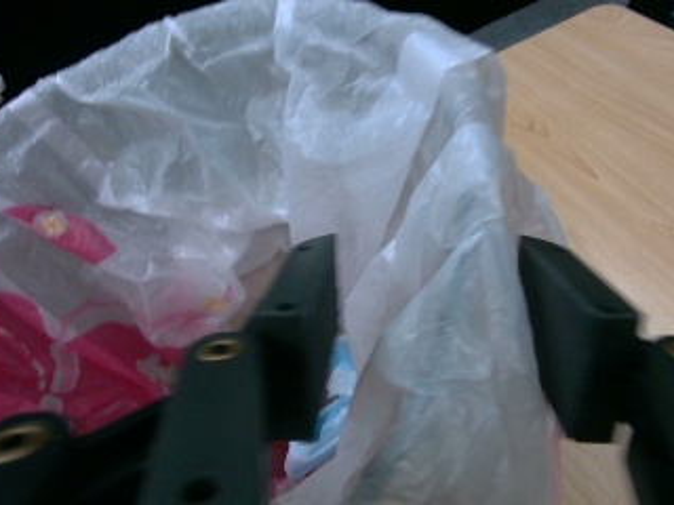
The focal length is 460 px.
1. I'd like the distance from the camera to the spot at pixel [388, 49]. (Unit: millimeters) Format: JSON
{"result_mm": 122}
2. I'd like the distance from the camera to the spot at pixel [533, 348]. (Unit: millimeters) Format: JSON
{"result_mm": 83}
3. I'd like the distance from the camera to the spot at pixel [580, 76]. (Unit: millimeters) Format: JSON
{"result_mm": 465}
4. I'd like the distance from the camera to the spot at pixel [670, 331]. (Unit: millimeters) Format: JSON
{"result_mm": 288}
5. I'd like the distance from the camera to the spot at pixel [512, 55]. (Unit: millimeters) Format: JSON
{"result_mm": 526}
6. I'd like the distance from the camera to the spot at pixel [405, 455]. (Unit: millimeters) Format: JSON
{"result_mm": 73}
